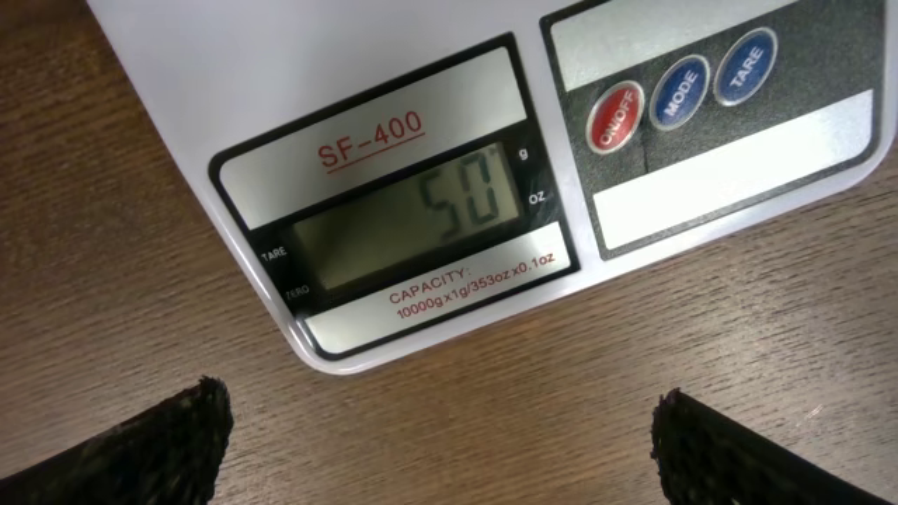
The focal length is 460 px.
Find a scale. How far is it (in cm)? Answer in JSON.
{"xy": [451, 156], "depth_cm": 9.7}
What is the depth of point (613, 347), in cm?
13.4
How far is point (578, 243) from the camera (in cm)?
10.8
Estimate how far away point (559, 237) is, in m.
0.107
